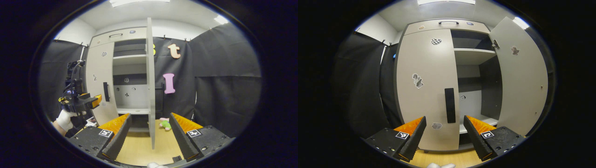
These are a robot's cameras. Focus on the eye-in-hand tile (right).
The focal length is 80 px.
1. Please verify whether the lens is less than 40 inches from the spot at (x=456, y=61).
Yes.
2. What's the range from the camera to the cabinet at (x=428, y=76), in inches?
10.6 inches.
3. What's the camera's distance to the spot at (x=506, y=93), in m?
0.259 meters.
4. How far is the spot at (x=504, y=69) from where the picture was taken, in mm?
256 millimeters.
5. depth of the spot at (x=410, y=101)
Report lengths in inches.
10.4 inches.
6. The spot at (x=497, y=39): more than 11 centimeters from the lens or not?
Yes.
